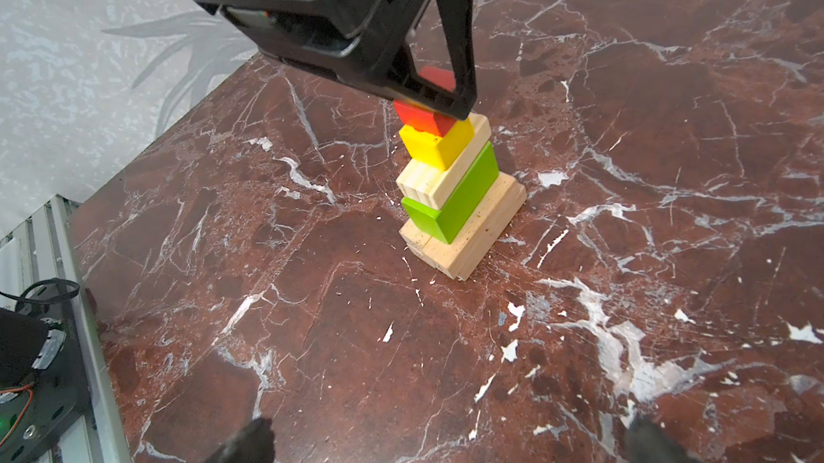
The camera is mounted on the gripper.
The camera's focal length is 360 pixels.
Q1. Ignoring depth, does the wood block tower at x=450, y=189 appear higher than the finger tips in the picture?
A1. yes

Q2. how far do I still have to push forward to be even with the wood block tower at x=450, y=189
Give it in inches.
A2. 5.2 in

